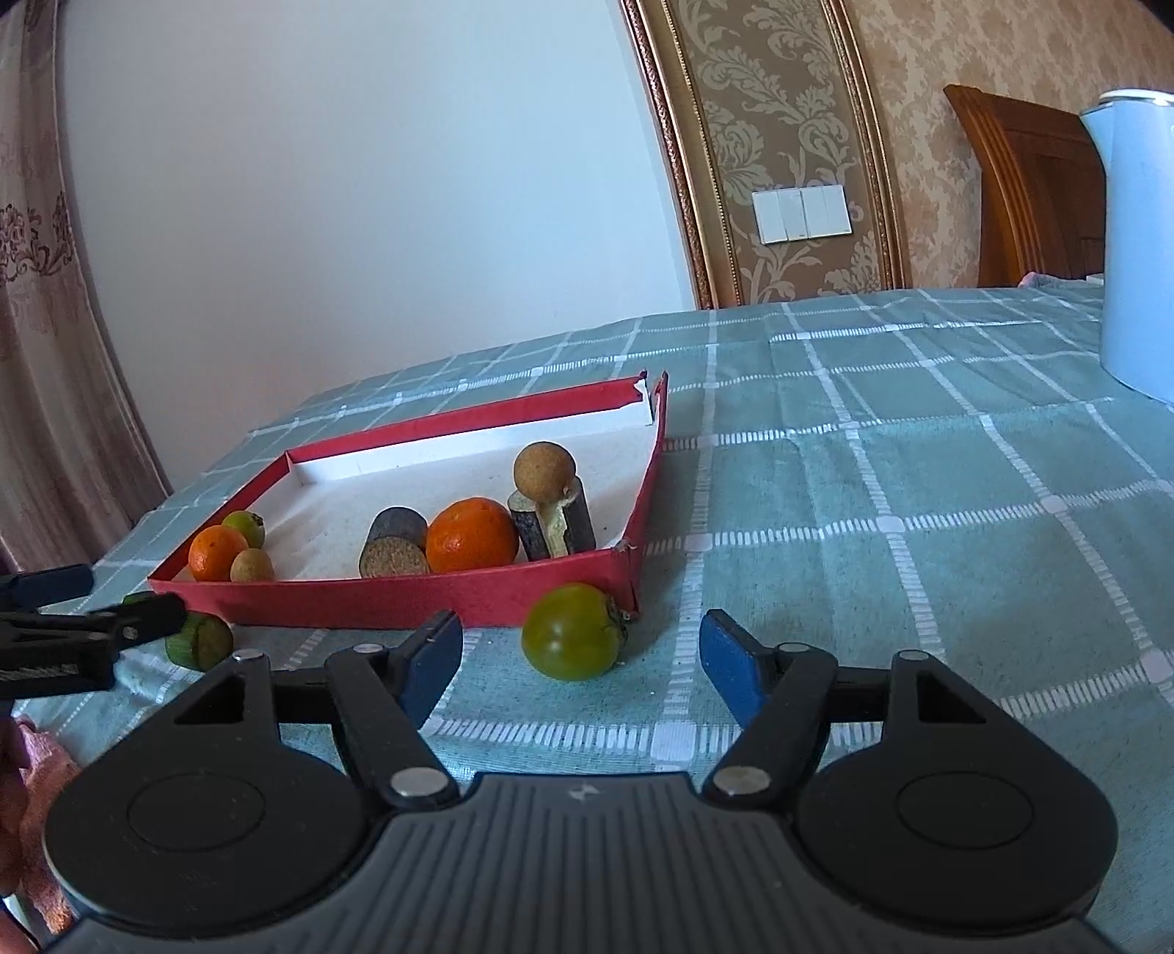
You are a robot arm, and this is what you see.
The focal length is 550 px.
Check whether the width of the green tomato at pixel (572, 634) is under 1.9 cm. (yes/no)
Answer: No.
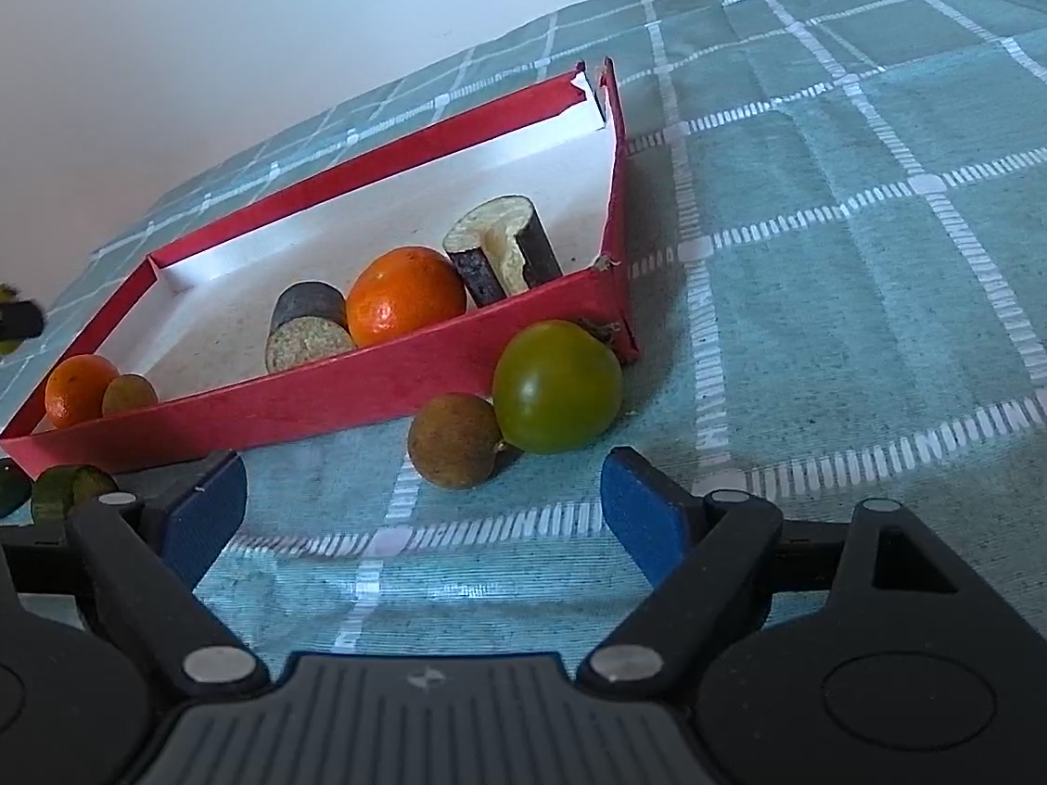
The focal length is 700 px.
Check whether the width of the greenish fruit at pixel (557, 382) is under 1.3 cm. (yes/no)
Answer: No.
